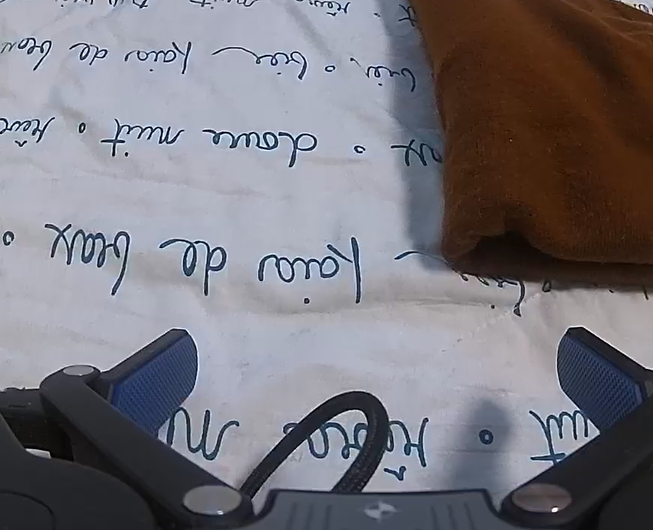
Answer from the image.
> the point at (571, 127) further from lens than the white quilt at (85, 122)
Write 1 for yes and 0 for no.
0
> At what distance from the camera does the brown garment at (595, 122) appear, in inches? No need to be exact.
Approx. 8 inches
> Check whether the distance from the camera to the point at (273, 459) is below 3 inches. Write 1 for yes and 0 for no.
0
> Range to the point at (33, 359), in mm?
Approx. 164 millimetres
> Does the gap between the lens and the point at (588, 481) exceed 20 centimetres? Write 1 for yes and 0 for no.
0
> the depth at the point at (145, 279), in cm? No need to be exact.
Approx. 19 centimetres
